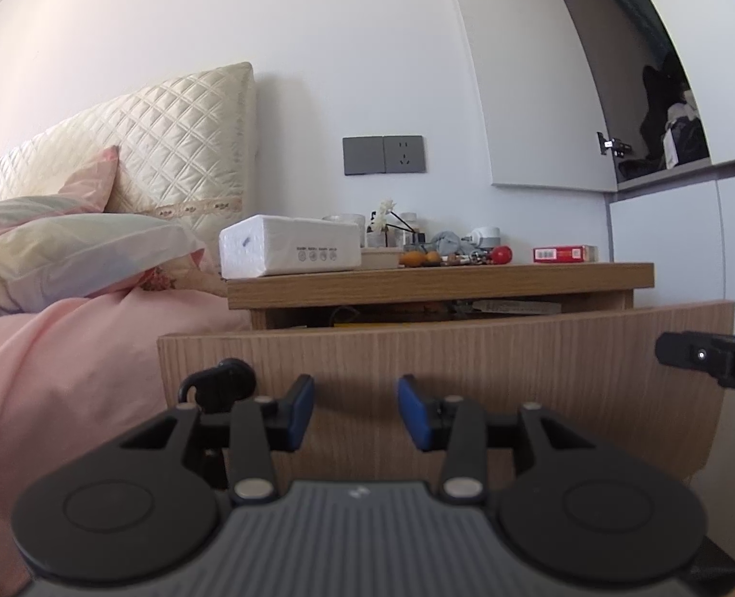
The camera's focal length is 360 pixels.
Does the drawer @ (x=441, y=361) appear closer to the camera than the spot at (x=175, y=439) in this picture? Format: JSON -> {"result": false}
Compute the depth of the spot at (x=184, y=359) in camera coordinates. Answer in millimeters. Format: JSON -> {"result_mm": 158}
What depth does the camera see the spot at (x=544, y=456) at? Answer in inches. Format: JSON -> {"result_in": 2.6}
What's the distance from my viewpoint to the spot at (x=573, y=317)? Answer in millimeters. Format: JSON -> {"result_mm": 154}
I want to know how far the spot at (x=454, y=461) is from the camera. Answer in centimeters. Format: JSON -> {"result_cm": 6.9}
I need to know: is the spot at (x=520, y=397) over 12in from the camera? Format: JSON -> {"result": false}
